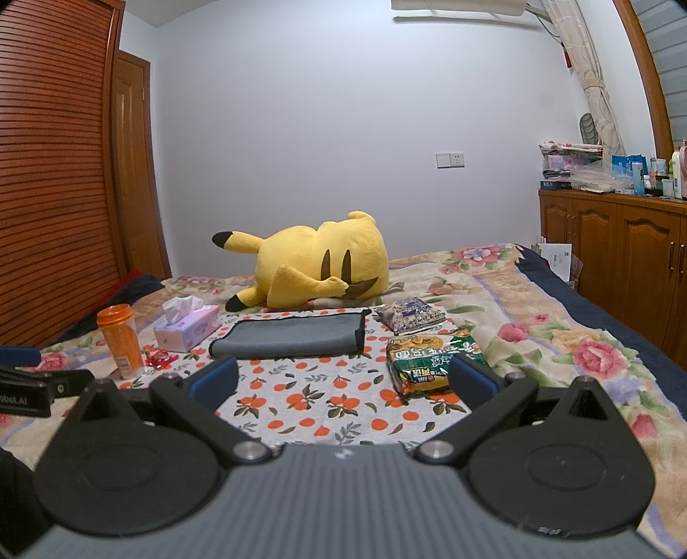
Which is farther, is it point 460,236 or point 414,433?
point 460,236

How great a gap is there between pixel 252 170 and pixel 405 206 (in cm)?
99.7

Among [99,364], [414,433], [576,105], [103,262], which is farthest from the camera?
[576,105]

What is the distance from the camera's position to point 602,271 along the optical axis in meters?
1.146

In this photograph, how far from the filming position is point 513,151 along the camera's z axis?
1688 millimetres

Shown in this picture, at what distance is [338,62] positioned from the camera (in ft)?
5.446

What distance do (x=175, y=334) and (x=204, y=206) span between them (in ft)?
5.372

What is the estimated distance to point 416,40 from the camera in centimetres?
156.4

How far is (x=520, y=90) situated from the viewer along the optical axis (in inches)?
61.40

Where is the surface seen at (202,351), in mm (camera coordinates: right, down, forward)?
(-302, 148, 616)

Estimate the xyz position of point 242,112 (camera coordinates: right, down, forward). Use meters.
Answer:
(-0.668, -1.106, 1.797)

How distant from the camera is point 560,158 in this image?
4.723 feet

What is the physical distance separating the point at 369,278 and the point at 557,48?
2.234 metres

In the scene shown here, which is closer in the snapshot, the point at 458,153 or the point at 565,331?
the point at 565,331

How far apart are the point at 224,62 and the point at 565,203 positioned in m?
2.343

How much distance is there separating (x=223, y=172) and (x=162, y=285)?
3.573 ft

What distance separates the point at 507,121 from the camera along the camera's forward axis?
5.379ft

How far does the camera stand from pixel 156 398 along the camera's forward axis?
7.2 cm

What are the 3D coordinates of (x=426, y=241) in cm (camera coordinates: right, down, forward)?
(50.4, -25.2, 191.5)

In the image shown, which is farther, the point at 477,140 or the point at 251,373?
the point at 477,140

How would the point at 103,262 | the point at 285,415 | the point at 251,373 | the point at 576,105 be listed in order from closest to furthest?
the point at 285,415 < the point at 251,373 < the point at 103,262 < the point at 576,105

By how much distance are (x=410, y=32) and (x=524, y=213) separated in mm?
1394

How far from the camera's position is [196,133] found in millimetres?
1857
